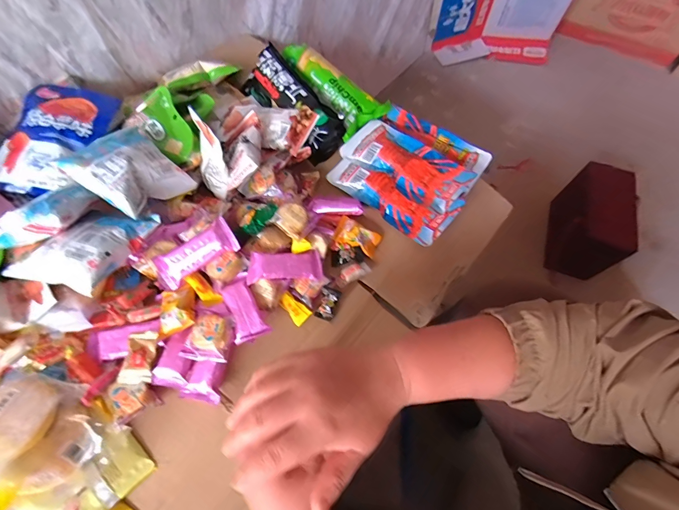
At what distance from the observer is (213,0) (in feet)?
1.97

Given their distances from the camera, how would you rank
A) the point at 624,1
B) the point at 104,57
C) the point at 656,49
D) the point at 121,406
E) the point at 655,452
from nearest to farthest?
the point at 655,452 → the point at 121,406 → the point at 104,57 → the point at 624,1 → the point at 656,49

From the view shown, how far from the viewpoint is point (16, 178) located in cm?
44.3

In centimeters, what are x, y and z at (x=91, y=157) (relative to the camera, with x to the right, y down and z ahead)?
(-29.3, -11.4, 40.3)

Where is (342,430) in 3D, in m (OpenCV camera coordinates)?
(0.002, 0.141, 0.274)

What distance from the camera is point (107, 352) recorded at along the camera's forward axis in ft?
1.28

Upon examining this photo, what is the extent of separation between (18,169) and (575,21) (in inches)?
72.09

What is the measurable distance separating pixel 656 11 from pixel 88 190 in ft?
5.79

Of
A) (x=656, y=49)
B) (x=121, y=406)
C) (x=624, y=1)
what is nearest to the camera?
(x=121, y=406)

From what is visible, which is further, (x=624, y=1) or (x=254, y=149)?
(x=624, y=1)

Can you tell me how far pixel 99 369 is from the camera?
384mm

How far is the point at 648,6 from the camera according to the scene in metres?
1.18

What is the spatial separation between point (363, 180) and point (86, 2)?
17.77 inches

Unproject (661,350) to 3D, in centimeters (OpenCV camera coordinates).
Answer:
(25.2, 7.5, 26.7)

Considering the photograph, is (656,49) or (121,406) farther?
(656,49)

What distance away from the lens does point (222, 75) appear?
22.62 inches

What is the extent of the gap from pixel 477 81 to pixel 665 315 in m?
1.38

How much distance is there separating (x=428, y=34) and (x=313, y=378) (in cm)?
144.8

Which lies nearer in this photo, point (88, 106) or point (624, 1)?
point (88, 106)

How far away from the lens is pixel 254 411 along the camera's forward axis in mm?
279

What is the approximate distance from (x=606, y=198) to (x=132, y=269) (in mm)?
1023

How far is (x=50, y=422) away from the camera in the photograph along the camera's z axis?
1.098ft

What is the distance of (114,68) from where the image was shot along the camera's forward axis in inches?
21.64
